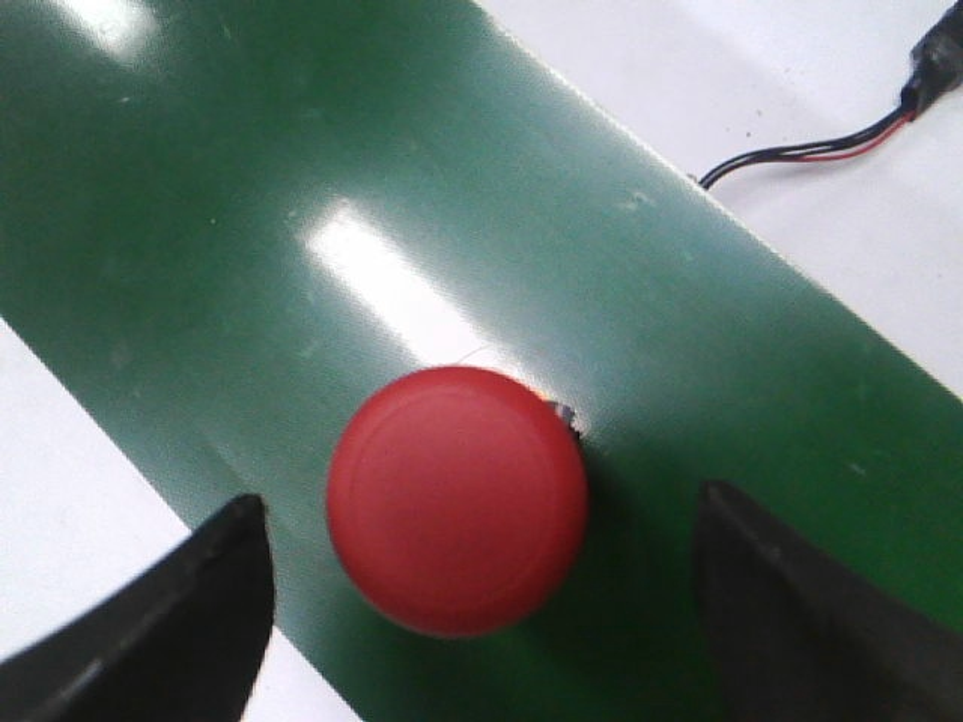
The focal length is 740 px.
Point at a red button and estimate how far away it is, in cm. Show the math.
Position in the image: (456, 482)
Edges: (456, 367), (456, 635)
Size in the image = 635 - 367 = 268 px
True size: about 4.1 cm
Depth = focal length * true size / size in the image = 740 * 4.1 / 268 = 11.3 cm
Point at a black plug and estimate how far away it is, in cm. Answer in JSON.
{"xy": [938, 53], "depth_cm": 24.6}
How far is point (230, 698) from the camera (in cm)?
9.9
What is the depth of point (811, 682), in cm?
8.2
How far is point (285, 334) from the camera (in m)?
0.195
